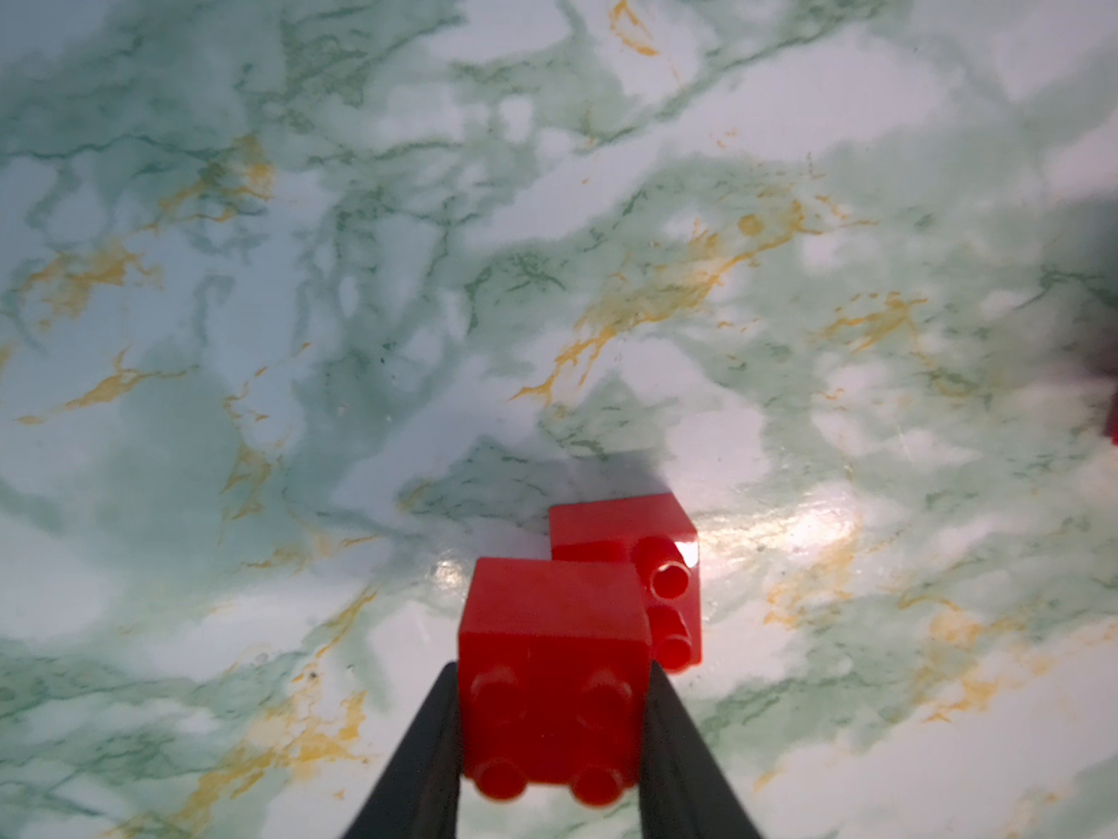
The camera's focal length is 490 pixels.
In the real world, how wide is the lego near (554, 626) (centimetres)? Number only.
3.2
